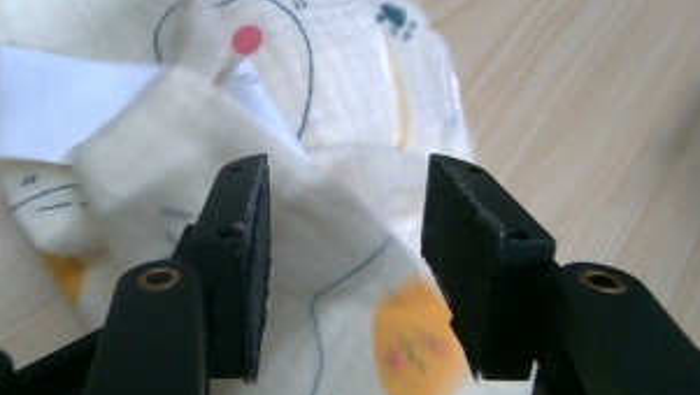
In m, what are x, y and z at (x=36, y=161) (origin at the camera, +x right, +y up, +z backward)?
(-0.077, 0.009, -0.116)

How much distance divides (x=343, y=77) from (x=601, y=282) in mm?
85

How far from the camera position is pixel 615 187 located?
0.23 metres

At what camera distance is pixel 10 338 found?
0.12m

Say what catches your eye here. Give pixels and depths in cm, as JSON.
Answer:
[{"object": "cloth", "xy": [301, 117], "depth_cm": 12.8}]

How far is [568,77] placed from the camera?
0.24 meters

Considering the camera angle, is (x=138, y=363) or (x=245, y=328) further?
(x=245, y=328)

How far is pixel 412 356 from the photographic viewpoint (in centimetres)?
12.8

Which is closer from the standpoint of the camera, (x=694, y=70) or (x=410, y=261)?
(x=410, y=261)

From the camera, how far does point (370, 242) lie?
0.343 ft

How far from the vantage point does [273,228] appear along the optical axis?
3.85 inches

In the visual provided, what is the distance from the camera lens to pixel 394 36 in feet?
0.49

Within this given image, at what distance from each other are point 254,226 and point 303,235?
0.02m

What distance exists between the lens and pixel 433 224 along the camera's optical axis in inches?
3.99

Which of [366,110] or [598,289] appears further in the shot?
[366,110]

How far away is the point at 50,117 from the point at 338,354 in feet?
0.29

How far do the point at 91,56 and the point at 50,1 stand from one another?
0.02 m

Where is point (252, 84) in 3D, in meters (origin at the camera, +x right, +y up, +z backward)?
(-0.024, 0.028, -0.122)
